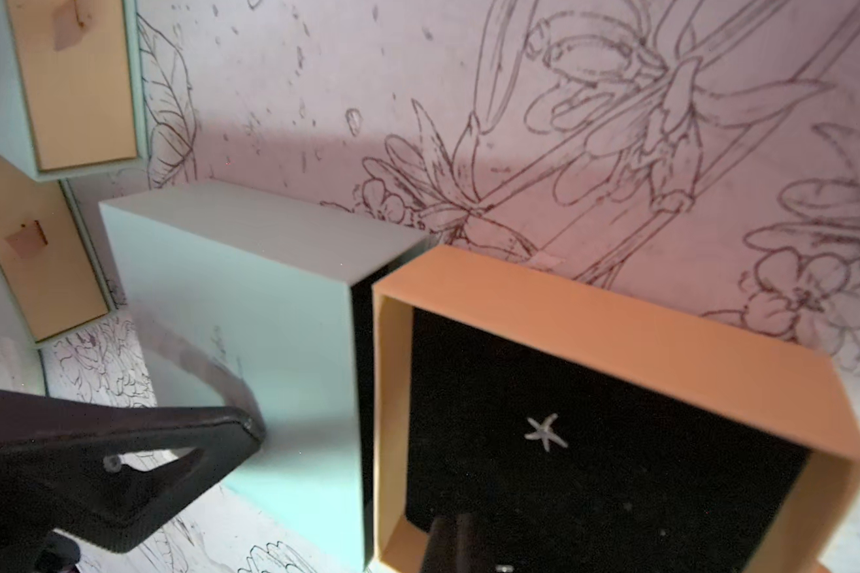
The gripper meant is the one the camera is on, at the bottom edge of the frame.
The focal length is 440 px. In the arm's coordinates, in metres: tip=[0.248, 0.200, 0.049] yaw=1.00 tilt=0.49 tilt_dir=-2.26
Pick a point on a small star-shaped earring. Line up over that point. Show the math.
Small star-shaped earring: pixel (542, 434)
Spot straight below the gripper: (497, 473)
Error right in the picture ≈ 0.010 m
Error up in the picture ≈ 0.016 m
Picture right, in the arm's axes = (cos(yaw), sin(yaw)) = (cos(1.00), sin(1.00)) = (0.540, 0.841)
Picture up, in the arm's axes = (-sin(yaw), cos(yaw)) = (-0.841, 0.540)
Move = error right × picture right + error up × picture up = 0.010 × (0.540, 0.841) + 0.016 × (-0.841, 0.540) = (-0.008, 0.017) m
Goal = tip + move = (0.248, 0.200) + (-0.008, 0.017) = (0.240, 0.217) m
Distance to move = √((-0.008)² + 0.017²) = 0.019 m
Already lined up (within 0.02 m)? 0.019 < 0.02, so yes
